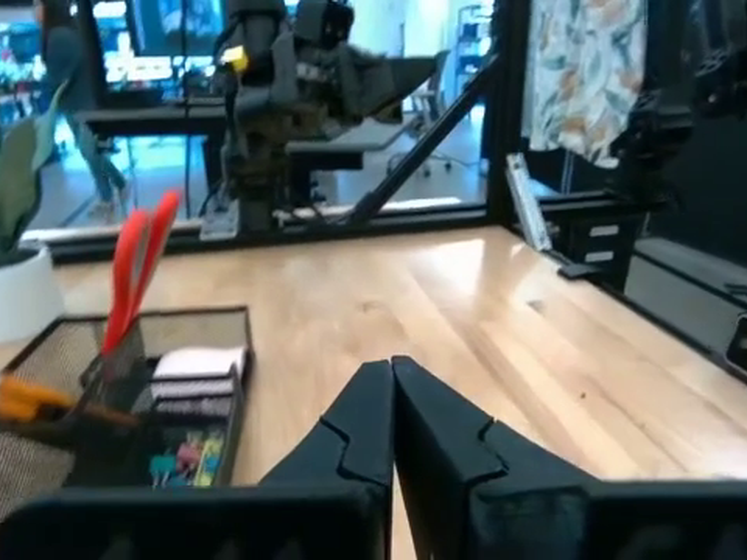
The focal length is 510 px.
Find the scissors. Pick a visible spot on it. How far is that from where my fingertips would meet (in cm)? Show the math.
Where the fingertips would meet: pixel (385, 373), depth ≈ 11.0 cm
Scissors: pixel (145, 227), depth ≈ 26.7 cm
Forward = object depth − fingertip depth = 26.7 − 11.0 = 15.7 cm
Right of the fingertips ≈ -11.3 cm
Down from the fingertips ≈ -5.0 cm
Distance = √(forward² + right² + down²) = √(15.7² + (-11.3)² + (-5.0)²) = 20.0 cm
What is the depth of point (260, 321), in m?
0.519
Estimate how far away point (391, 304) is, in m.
0.540
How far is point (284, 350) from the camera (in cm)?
46.5
